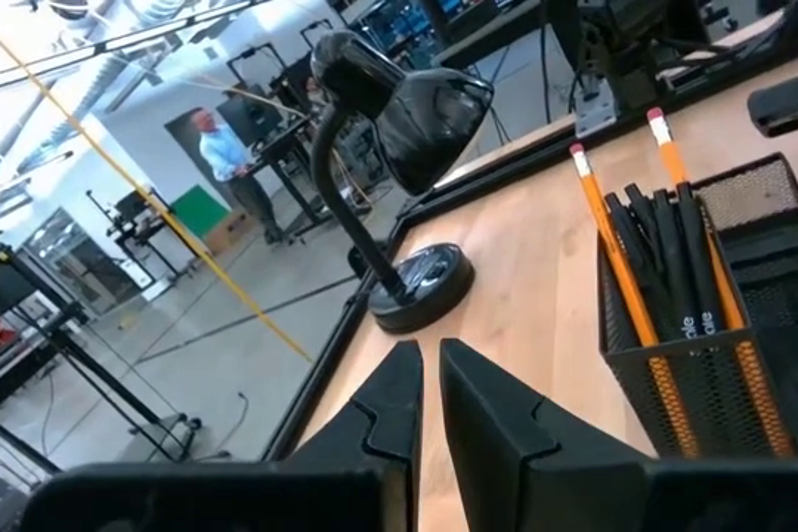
> Relative to the black organizer @ (788, 268), is the gripper on the right or the left in this photo?
Left.
> Is the claw currently positioned right of the orange pencil @ (637, 311)? Answer yes or no.
No.
